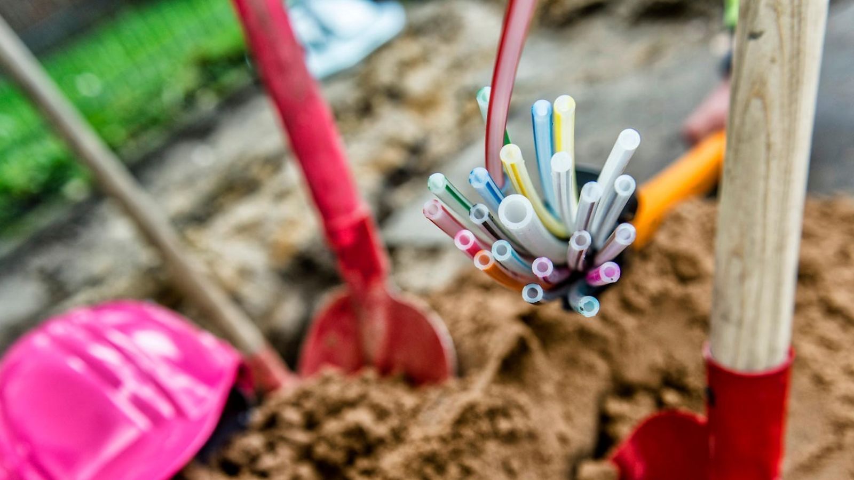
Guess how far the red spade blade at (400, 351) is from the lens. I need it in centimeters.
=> 102.7 cm
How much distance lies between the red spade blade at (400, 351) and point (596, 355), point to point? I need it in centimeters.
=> 24.2 cm
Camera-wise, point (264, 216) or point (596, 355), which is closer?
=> point (596, 355)
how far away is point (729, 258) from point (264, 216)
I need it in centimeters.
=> 80.1 cm
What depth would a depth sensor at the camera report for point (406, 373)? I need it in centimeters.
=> 102.1 cm
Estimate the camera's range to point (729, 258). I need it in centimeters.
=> 60.5 cm
